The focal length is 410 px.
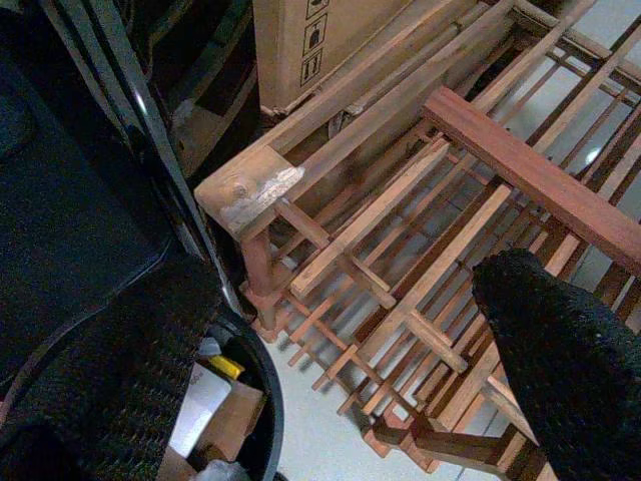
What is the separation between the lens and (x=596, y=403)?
0.061 m

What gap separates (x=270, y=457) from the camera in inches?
17.25

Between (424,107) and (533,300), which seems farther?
(424,107)

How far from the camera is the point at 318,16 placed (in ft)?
0.878

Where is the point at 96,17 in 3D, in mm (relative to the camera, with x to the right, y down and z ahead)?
(-83, -81, 149)

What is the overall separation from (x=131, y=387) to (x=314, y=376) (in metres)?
0.621

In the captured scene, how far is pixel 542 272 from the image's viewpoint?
87 millimetres

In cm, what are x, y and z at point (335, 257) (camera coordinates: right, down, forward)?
(0.8, 1.3, 24.3)

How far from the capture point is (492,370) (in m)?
0.221

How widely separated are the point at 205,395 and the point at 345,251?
1.015ft

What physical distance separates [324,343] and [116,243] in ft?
1.215

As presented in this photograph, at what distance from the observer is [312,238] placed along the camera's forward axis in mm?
247

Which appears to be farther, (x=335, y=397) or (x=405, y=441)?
(x=335, y=397)

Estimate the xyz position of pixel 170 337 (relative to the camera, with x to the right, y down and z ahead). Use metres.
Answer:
(-0.029, 0.019, 0.077)

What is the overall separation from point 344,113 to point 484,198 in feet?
0.405

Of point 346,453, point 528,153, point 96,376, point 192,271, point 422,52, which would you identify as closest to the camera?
point 96,376

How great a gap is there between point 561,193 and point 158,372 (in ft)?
0.760

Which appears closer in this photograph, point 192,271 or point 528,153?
point 192,271

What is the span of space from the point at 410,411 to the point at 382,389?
0.114ft

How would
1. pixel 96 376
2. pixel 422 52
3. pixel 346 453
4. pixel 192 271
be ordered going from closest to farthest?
pixel 96 376 < pixel 192 271 < pixel 422 52 < pixel 346 453

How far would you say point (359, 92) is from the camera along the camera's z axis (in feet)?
1.024

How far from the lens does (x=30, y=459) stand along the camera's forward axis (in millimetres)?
53

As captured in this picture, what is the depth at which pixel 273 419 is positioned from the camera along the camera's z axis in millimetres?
451
